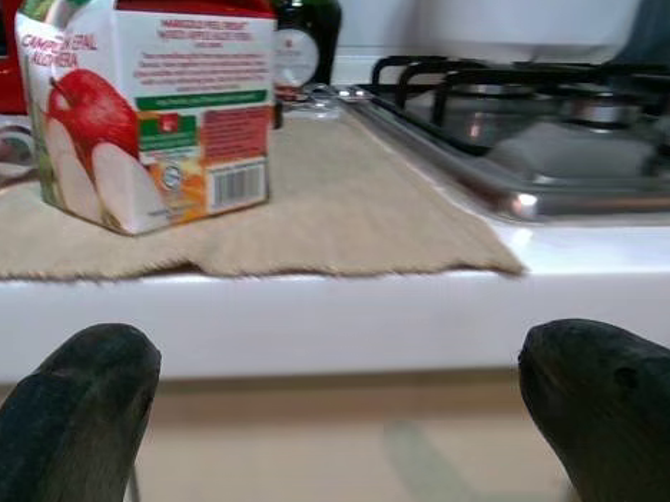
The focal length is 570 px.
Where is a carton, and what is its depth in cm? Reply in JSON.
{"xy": [151, 106], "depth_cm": 18.5}
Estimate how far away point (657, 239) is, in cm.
21.2
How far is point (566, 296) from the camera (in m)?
0.183
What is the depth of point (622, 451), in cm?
7.4
